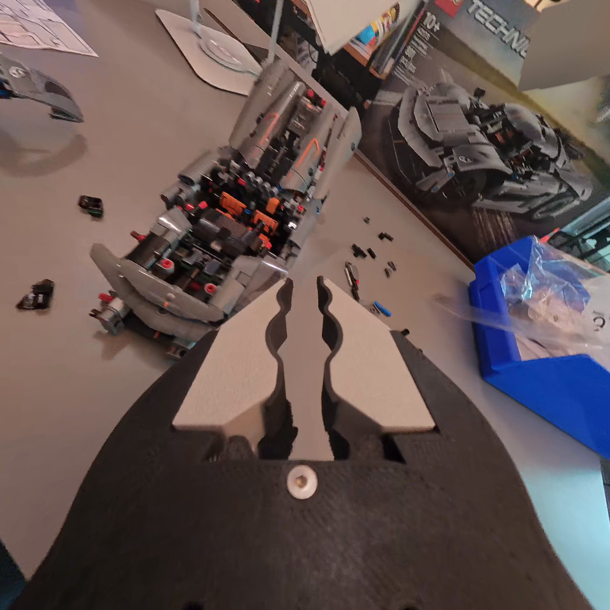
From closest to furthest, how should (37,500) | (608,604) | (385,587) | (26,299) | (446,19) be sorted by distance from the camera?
(385,587), (37,500), (26,299), (608,604), (446,19)

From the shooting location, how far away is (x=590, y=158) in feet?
1.131

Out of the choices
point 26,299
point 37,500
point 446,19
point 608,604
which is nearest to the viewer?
point 37,500

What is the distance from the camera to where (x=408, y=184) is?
504mm

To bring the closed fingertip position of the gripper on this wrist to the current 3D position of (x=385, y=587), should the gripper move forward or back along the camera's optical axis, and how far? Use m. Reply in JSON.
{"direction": "back", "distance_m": 0.115}

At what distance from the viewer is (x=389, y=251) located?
1.244 feet

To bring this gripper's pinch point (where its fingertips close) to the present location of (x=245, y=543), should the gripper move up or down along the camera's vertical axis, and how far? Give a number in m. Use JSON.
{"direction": "down", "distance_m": 0.054}

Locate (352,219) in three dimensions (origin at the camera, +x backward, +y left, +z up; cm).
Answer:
(-38.0, -7.1, 12.7)

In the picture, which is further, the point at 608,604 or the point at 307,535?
the point at 608,604

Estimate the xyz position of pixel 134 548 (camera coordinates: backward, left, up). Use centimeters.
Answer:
(-4.1, 2.7, -3.9)

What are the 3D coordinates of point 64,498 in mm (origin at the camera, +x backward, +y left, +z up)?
(-125, 117, -94)

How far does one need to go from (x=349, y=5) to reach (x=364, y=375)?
0.515 metres

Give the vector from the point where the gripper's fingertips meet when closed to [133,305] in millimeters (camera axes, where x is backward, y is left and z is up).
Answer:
(-5, 106, -15)

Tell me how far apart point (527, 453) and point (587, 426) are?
0.096m

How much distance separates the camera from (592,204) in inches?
14.21

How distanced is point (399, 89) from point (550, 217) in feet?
1.073

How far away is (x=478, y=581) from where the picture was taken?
39mm

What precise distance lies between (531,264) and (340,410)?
0.425m

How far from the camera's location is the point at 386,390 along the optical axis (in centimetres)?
7.2

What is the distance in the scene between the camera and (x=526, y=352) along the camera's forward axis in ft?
1.023

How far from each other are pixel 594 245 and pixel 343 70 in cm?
362.7

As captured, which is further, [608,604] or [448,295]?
[448,295]

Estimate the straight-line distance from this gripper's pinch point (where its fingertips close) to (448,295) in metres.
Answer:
0.318

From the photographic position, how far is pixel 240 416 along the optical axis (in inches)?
2.56

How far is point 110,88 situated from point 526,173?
22.47 inches

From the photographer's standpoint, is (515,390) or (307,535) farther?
(515,390)

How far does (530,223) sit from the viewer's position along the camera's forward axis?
1.347 feet
